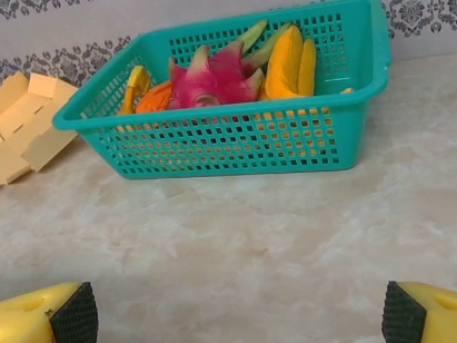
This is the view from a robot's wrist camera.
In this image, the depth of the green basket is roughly 41.5 centimetres.
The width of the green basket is 32.9 centimetres.
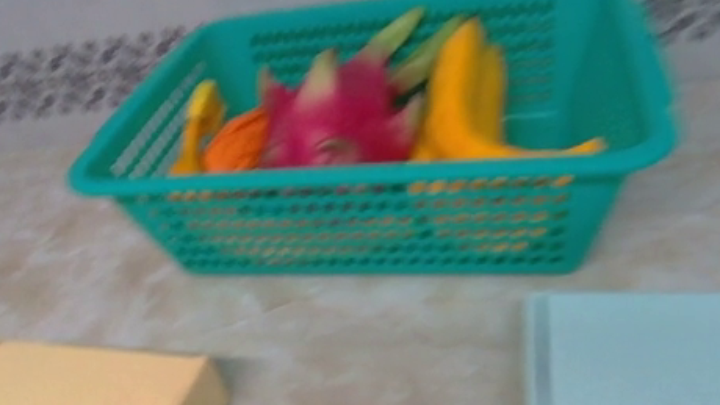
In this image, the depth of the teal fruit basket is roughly 46.0 centimetres.
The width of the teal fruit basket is 34.3 centimetres.
